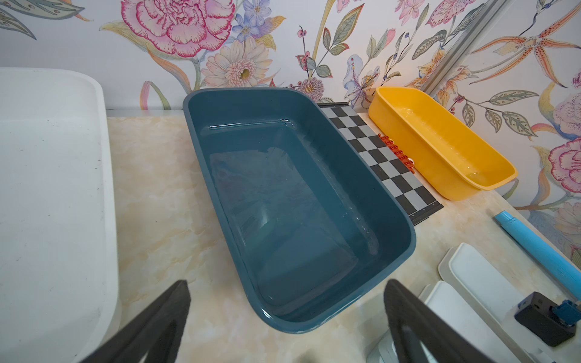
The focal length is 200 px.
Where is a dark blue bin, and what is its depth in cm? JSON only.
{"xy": [317, 228], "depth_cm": 31.7}
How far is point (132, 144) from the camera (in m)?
0.32
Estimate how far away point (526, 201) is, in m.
0.55
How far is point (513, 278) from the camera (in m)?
0.38
